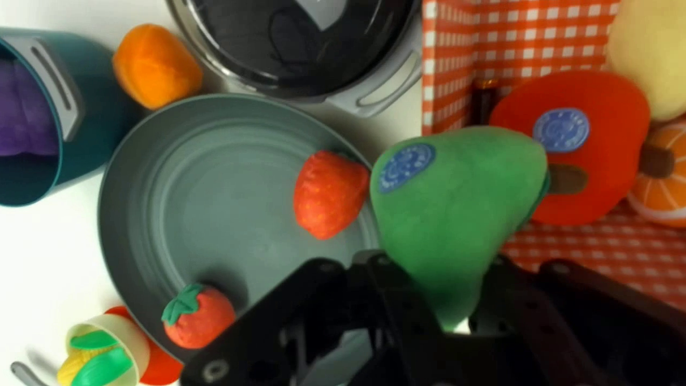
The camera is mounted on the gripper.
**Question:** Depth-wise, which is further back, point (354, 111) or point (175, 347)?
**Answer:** point (175, 347)

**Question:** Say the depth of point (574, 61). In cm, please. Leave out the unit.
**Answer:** 23.2

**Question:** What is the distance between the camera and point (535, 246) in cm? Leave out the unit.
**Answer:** 22.3

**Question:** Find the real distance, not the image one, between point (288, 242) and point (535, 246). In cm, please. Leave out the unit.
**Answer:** 18.2

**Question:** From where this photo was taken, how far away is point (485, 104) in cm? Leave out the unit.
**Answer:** 24.2

